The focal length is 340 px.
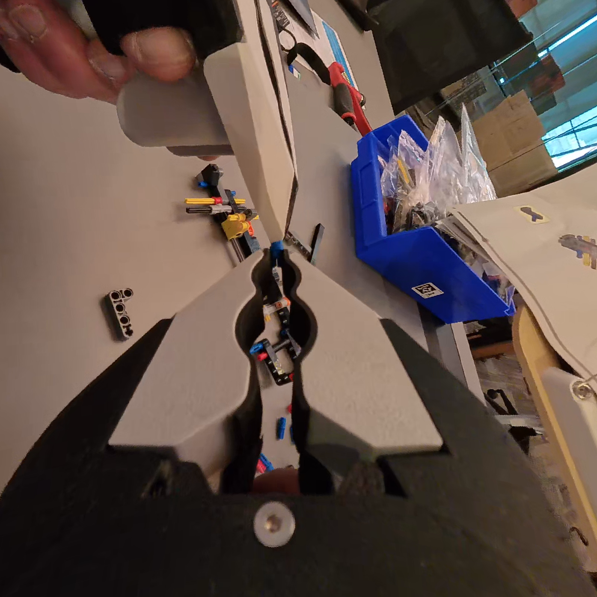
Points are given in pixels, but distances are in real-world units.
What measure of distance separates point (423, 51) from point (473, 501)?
126.7 cm

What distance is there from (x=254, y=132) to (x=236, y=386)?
3.23 inches

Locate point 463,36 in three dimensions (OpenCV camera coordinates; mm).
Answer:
(461, -744, 971)

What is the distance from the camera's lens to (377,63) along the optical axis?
96.0cm

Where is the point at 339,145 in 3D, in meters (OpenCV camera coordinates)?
(0.063, -0.246, 0.542)

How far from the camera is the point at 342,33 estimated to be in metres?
0.81

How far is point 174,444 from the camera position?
0.207 feet

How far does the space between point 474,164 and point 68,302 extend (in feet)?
1.53

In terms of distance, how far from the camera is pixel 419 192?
1.520 ft

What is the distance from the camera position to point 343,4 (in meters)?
0.89

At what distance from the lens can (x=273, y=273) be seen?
0.32 metres

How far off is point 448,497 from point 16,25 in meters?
0.18

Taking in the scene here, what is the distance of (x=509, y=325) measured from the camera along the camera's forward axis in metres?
1.91

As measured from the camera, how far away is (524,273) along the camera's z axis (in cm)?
29.0

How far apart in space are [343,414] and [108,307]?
0.18 metres

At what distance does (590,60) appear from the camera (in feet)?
15.90

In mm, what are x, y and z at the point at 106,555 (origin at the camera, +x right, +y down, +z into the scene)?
(-26, 34, 46)

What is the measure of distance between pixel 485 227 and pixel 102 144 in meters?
0.33
